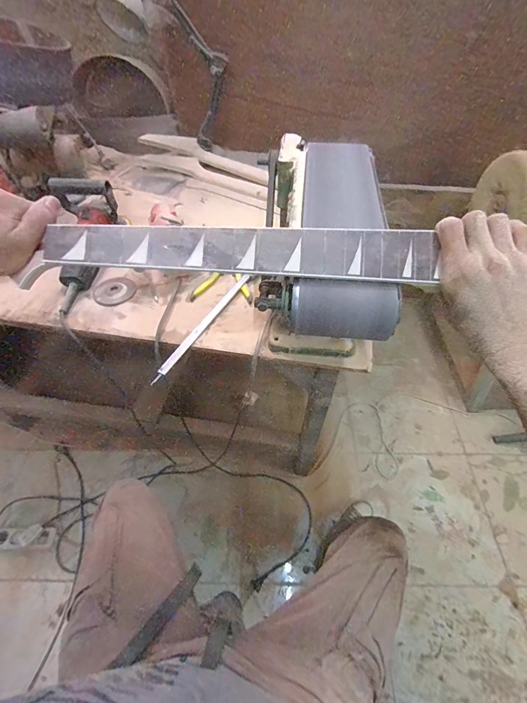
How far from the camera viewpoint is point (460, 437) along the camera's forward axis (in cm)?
126.6

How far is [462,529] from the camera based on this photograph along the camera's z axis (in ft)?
3.58

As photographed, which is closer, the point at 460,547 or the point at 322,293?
the point at 322,293

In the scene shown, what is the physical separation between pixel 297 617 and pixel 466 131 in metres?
1.36

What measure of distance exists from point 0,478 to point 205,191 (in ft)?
3.91

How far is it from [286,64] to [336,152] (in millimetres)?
643

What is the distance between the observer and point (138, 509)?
0.69 metres

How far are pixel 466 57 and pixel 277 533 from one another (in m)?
1.49

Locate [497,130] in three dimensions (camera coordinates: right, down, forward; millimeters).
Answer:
(723, -682, 1055)

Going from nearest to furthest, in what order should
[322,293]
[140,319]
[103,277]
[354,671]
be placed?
[322,293] < [354,671] < [140,319] < [103,277]

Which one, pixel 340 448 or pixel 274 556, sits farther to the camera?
pixel 340 448

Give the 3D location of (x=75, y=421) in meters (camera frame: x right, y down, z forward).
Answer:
(-0.713, 0.268, 1.296)

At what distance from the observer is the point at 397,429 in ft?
4.25

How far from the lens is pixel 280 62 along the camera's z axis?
963 mm

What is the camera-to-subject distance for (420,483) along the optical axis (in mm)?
1183

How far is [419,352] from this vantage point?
57.91 inches

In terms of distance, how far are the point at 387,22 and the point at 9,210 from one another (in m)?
1.06

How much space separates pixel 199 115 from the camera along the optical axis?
1087mm

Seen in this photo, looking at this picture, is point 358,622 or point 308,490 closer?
point 358,622

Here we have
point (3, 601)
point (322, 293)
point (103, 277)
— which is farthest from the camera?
point (3, 601)

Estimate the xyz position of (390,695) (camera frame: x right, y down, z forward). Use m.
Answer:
(0.320, 0.864, 0.858)

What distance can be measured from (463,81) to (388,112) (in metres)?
0.21

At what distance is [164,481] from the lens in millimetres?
1194
